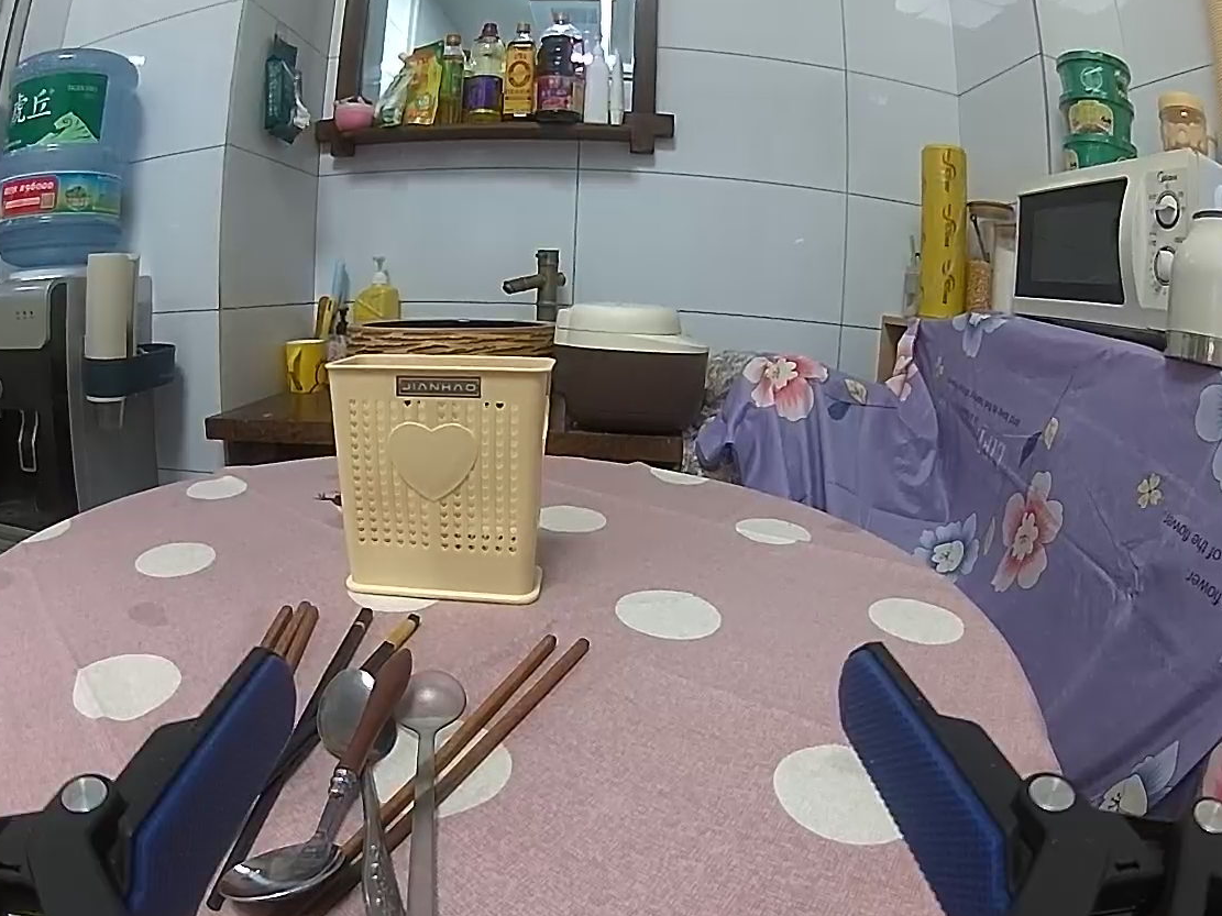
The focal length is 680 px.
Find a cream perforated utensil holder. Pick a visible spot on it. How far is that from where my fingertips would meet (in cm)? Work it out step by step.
Where the fingertips would meet: pixel (570, 645), depth ≈ 12.9 cm
Cream perforated utensil holder: pixel (435, 436), depth ≈ 41.2 cm
Forward = object depth - fingertip depth = 41.2 - 12.9 = 28.3 cm
Right of the fingertips ≈ -8.1 cm
Down from the fingertips ≈ -5.0 cm
Total distance = sqrt(forward^2 + right^2 + down^2) = sqrt(28.3^2 + (-8.1)^2 + (-5.0)^2) = 29.9 cm
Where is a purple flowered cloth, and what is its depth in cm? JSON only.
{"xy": [1003, 470], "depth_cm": 82.3}
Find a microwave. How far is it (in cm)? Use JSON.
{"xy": [1101, 232], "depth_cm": 70.9}
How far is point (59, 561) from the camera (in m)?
0.43
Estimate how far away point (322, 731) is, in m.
0.28
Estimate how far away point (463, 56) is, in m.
1.25
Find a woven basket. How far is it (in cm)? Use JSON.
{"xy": [392, 335], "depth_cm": 103.3}
